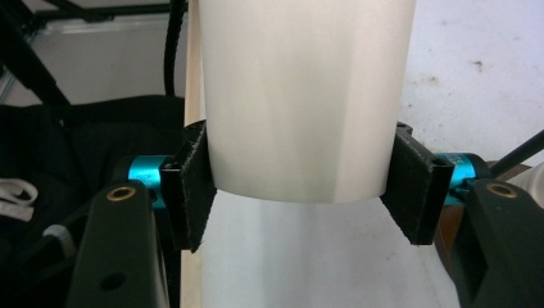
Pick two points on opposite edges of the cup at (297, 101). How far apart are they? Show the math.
Real size ~ 4.6 cm
Opposite edges: (205, 101), (399, 101)
Size in pixels = 399 - 205 = 194 px
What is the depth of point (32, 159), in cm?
34.1
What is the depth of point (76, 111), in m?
0.450
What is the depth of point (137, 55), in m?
1.188
